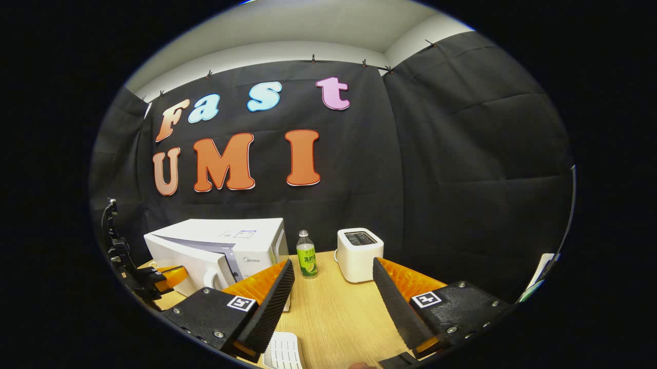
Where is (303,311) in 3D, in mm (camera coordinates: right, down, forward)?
(-71, 373, 316)

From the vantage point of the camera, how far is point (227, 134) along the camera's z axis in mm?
678

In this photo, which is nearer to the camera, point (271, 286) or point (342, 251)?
point (271, 286)

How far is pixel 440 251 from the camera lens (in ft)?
2.063

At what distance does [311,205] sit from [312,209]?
0.074 feet

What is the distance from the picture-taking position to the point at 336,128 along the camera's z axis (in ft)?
2.637

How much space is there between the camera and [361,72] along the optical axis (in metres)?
0.865

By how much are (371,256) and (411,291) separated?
387 millimetres

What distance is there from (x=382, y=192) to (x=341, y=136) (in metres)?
0.401

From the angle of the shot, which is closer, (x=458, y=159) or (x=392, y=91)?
(x=458, y=159)

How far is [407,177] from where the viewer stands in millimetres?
871

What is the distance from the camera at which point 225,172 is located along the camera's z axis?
0.679 metres

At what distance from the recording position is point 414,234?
0.800 meters

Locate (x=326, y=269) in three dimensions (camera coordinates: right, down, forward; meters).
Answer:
(-0.016, 0.358, 0.563)

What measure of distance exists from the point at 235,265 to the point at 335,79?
112.5 cm

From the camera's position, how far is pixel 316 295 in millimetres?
394

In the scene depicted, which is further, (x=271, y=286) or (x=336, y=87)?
(x=336, y=87)

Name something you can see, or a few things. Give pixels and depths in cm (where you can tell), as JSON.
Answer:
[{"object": "small bottle", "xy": [306, 254], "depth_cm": 49.2}, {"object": "white toaster", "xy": [359, 248], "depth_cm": 43.3}, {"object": "white ridged tray", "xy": [282, 351]}]
